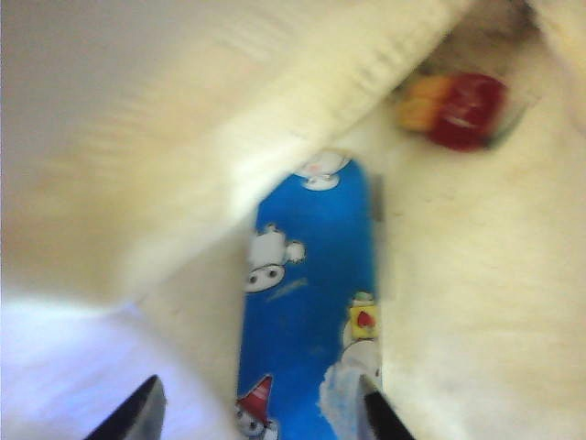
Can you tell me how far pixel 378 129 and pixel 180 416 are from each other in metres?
0.191

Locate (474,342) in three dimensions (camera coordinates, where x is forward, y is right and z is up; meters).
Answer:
(0.208, 0.088, -0.062)

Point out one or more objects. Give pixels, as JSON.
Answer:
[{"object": "blue case", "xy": [311, 276]}]

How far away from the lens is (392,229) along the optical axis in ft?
0.758

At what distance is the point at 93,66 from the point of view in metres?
0.298

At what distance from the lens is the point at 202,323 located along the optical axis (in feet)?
0.759

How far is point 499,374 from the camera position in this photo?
0.667 ft

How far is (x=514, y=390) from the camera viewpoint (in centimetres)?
20.2

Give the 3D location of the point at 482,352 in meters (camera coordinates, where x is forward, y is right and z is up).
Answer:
(0.207, 0.091, -0.066)

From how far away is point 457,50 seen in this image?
244mm

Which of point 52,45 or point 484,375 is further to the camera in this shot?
point 52,45

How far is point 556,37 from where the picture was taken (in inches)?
9.46

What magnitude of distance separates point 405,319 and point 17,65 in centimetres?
32.1

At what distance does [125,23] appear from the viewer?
308 mm

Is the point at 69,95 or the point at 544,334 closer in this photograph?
the point at 544,334

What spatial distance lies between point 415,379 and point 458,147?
0.414 feet

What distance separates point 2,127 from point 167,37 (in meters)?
0.129

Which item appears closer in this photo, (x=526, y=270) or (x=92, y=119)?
(x=526, y=270)
